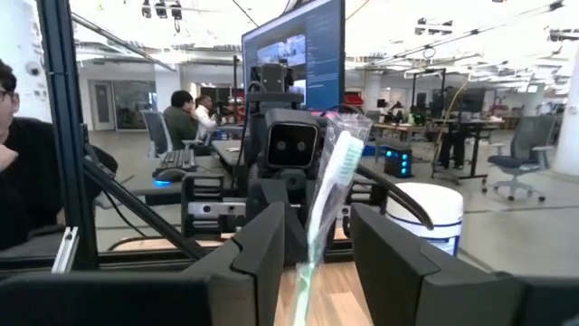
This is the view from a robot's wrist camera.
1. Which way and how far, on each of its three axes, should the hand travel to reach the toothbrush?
right by 2.2 cm, up by 0.7 cm, forward by 5.8 cm
